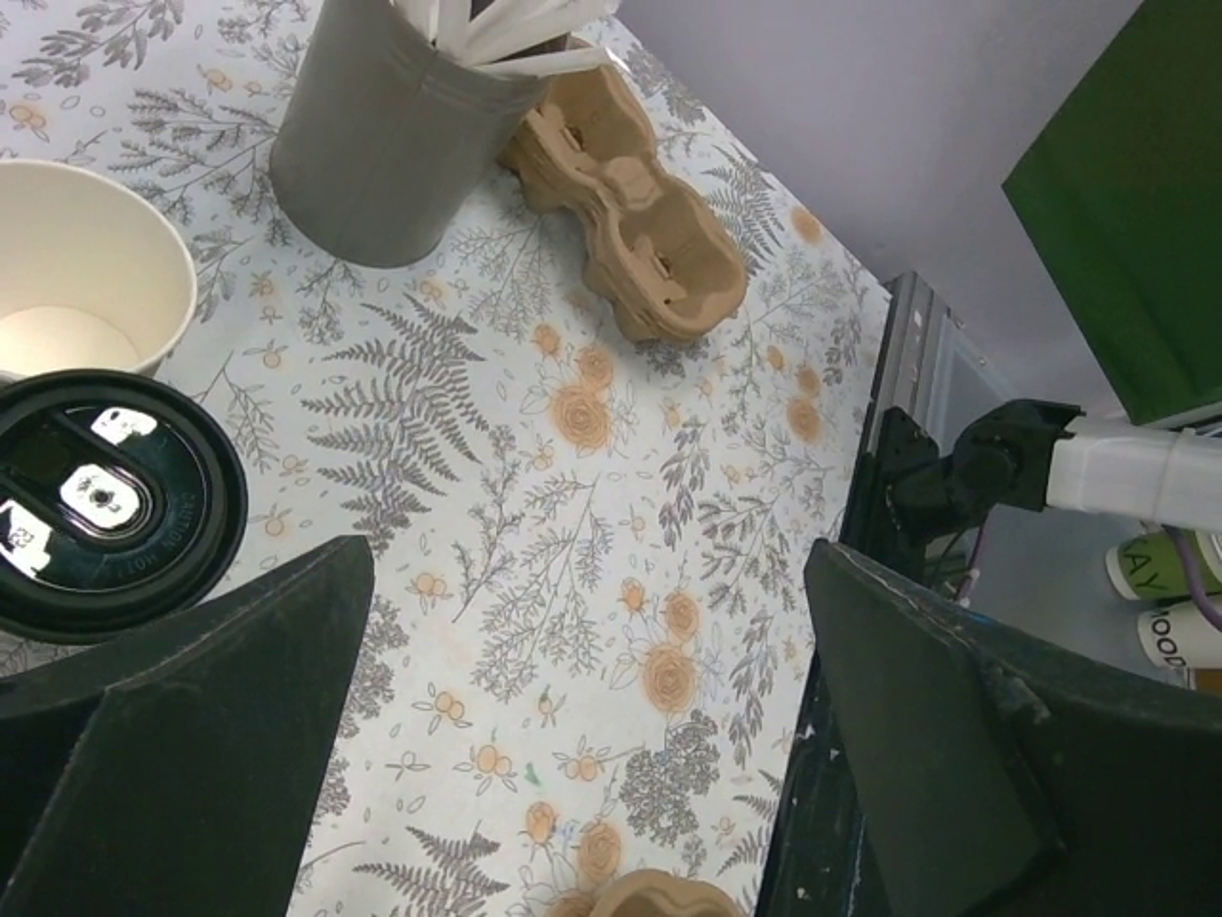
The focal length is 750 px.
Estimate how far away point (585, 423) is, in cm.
48.5
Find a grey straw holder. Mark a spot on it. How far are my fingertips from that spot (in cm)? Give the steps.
Where the fingertips would meet: at (589, 556), depth ≈ 14.9 cm
Grey straw holder: at (392, 132), depth ≈ 34.4 cm
Forward = object depth - fingertip depth = 34.4 - 14.9 = 19.5 cm
Right of the fingertips ≈ -9.3 cm
Down from the fingertips ≈ -17.1 cm
Distance = sqrt(forward^2 + right^2 + down^2) = sqrt(19.5^2 + (-9.3)^2 + (-17.1)^2) = 27.6 cm
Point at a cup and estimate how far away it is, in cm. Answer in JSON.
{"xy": [96, 268], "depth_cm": 30.6}
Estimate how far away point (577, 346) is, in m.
0.502
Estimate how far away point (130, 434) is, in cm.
23.9
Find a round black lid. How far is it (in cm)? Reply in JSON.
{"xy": [121, 476], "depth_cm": 23.6}
